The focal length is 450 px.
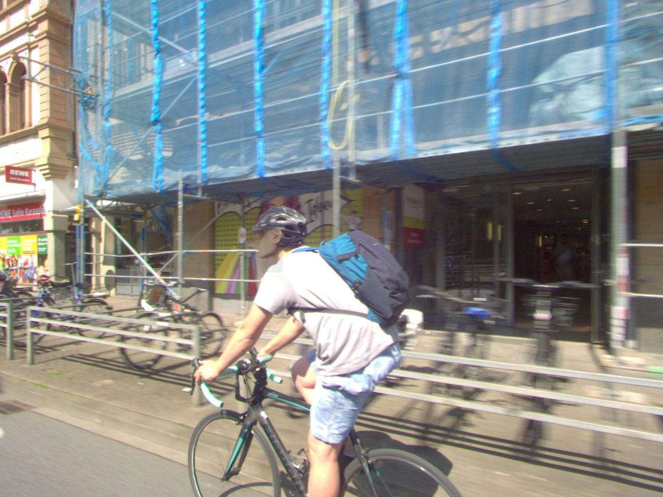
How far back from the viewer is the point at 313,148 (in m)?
6.53

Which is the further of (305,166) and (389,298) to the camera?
(305,166)

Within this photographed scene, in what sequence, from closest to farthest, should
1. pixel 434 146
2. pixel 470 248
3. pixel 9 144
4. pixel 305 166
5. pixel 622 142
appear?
1. pixel 622 142
2. pixel 434 146
3. pixel 305 166
4. pixel 470 248
5. pixel 9 144

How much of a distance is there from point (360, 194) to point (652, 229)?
4.54 meters

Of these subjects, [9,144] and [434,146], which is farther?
[9,144]

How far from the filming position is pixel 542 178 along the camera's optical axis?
7993 millimetres

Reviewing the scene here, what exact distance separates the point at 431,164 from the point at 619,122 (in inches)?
82.7

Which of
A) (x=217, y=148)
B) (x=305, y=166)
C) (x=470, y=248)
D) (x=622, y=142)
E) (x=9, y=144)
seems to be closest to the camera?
(x=622, y=142)

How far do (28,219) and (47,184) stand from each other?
1.90 m

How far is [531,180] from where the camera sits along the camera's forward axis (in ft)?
26.7

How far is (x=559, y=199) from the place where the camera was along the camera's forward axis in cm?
1377

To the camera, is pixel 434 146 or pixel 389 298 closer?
pixel 389 298

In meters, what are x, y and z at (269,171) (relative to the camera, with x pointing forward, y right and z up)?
(7.02, -0.97, 1.15)

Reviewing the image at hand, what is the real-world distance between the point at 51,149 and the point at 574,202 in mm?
16541

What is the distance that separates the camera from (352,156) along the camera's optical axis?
613cm

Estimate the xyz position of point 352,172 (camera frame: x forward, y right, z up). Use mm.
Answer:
(6196, 278, 1004)

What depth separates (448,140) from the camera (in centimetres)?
560

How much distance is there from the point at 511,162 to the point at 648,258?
2.27 m

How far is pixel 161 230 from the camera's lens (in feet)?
44.7

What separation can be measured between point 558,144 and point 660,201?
2.13 metres

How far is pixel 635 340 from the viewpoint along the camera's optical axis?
632cm

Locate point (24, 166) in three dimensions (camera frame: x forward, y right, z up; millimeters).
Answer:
(14512, -10098, 2615)

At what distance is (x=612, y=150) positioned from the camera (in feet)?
16.9
